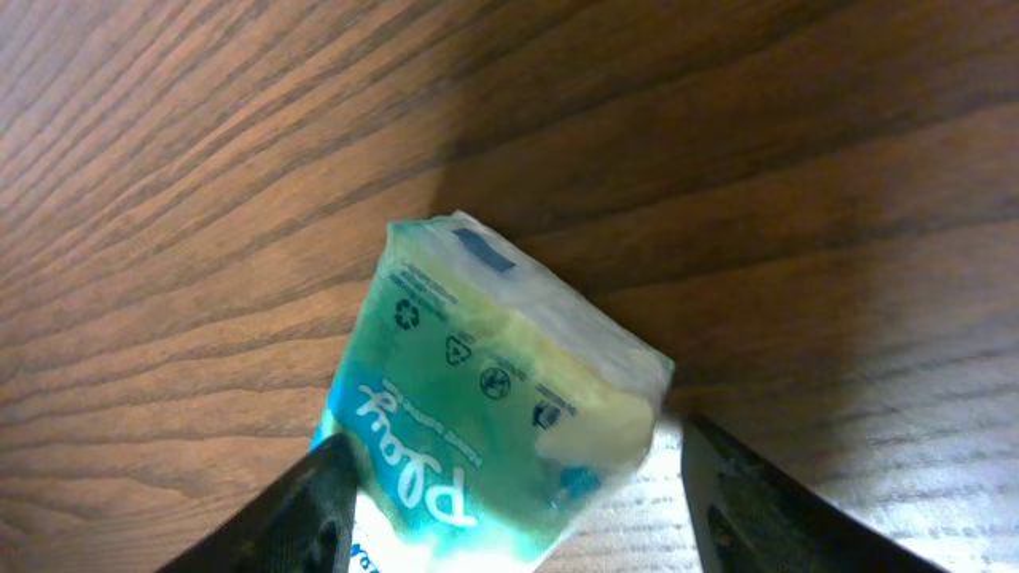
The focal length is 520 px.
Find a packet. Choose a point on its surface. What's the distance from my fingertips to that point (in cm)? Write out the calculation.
Where the fingertips would meet: at (503, 473), depth ~ 9.5 cm
Packet: at (497, 392), depth ~ 7.6 cm
Forward = object depth - fingertip depth = 7.6 - 9.5 = -1.9 cm
Right of the fingertips ~ -0.1 cm
Down from the fingertips ~ -1.9 cm
Total distance = sqrt(forward**2 + right**2 + down**2) = sqrt((-1.9)**2 + (-0.1)**2 + (-1.9)**2) = 2.7 cm
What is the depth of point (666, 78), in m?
0.082
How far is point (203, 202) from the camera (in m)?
0.136
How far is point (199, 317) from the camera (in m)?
0.150
